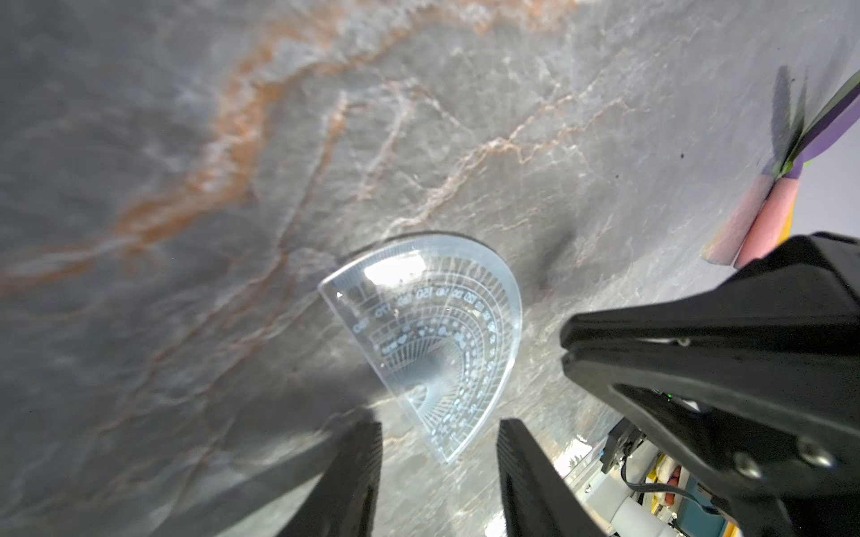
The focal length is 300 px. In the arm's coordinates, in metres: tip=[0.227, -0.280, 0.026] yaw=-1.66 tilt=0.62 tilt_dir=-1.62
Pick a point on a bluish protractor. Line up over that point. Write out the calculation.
Bluish protractor: pixel (433, 335)
Where the gripper would land: (414, 409)
Gap right in the image ≈ 0.008 m
Gap up in the image ≈ 0.026 m
Image right, in the arm's axes = (cos(yaw), sin(yaw)) = (cos(-1.66), sin(-1.66)) = (-0.089, -0.996)
Image up, in the arm's axes = (-sin(yaw), cos(yaw)) = (0.996, -0.089)
Move = gap right × image right + gap up × image up = 0.008 × (-0.089, -0.996) + 0.026 × (0.996, -0.089) = (0.025, -0.010) m
Goal = tip + move = (0.227, -0.280) + (0.025, -0.010) = (0.252, -0.290) m
Length of the move = √(0.025² + (-0.010)²) = 0.027 m
Lined up before moving (within 0.02 m)? 0.027 ≥ 0.02, so no
